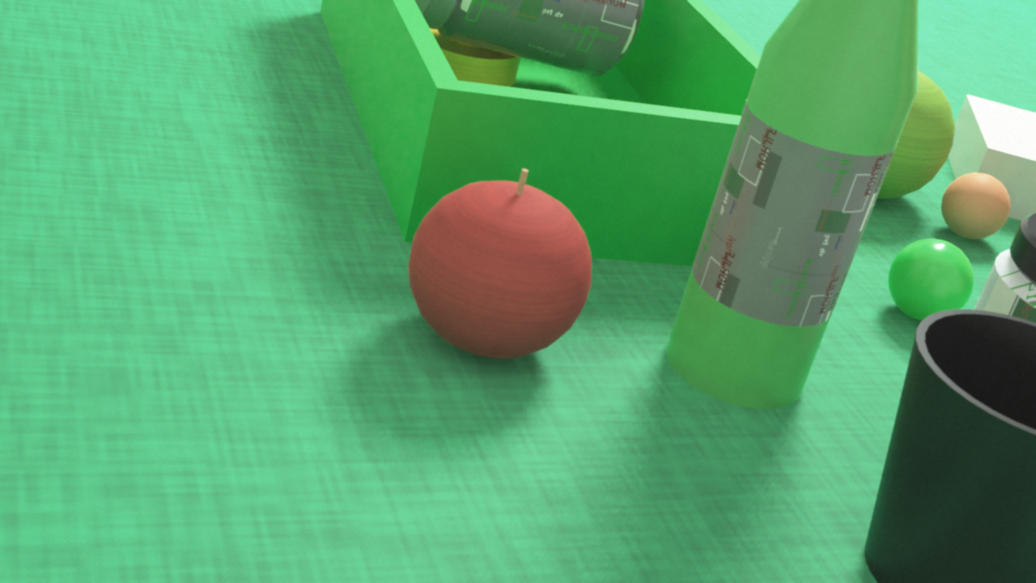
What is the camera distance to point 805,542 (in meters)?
0.497

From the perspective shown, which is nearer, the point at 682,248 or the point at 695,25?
the point at 682,248

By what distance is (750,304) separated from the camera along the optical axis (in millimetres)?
549

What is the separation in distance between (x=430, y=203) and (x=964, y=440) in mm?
271

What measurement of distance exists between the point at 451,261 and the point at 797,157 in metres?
0.135

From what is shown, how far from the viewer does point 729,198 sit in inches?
21.50

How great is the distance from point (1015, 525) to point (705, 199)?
25.5 centimetres

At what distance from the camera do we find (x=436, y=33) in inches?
32.36

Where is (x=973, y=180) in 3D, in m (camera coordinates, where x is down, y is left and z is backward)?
(-0.061, -0.252, -0.772)

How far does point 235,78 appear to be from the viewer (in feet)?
2.463

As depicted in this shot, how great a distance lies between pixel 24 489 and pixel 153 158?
0.250 m

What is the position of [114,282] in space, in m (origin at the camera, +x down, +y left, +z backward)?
(-0.004, 0.157, -0.543)

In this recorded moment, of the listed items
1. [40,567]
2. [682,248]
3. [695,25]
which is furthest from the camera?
[695,25]

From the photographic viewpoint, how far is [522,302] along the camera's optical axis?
521mm

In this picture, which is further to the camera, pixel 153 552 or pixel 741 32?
pixel 741 32

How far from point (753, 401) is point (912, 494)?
0.115m

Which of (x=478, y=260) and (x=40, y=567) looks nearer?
(x=40, y=567)

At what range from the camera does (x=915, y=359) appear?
1.497ft

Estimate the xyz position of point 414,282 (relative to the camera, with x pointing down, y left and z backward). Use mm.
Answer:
(-3, 40, -539)

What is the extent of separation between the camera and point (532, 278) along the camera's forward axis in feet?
1.704

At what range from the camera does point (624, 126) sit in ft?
2.054

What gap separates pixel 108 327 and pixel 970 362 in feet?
1.025

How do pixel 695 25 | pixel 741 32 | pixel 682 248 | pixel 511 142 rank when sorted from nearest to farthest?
pixel 511 142 < pixel 682 248 < pixel 695 25 < pixel 741 32
